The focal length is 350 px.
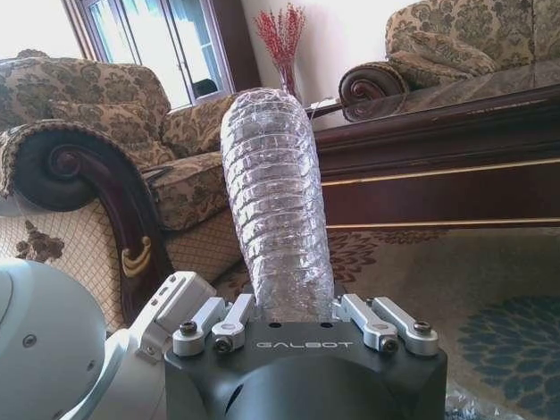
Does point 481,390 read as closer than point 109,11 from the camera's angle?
Yes

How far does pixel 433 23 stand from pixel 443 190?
6.256ft

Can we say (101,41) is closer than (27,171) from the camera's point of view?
No

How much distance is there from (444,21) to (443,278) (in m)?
1.701

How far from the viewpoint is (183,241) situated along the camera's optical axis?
3.721 ft

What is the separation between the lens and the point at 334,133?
61.4cm

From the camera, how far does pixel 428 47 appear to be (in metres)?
1.703

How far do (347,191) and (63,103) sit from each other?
128.0 cm

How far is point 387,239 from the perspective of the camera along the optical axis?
133.9 centimetres

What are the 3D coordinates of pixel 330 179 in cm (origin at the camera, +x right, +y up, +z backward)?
(9.7, 6.0, -68.1)

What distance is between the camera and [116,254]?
3.105ft

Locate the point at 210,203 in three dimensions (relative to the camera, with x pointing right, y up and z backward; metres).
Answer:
(-0.231, 0.022, -1.158)

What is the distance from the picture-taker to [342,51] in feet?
8.697

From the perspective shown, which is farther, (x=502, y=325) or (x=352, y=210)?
(x=502, y=325)

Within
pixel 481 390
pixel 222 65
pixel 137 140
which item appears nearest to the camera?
pixel 481 390

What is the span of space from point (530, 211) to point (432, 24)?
192.7 cm

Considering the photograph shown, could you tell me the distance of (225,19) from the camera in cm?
270.2

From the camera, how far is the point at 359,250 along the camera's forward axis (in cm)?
130.9

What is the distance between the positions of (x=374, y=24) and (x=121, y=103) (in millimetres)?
1850

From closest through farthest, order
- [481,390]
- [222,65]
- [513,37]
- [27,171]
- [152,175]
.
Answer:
1. [481,390]
2. [27,171]
3. [152,175]
4. [513,37]
5. [222,65]

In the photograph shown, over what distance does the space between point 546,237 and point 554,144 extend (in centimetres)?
76.7

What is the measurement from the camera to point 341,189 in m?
0.679

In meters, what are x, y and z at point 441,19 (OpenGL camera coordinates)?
(0.936, 1.105, -2.020)
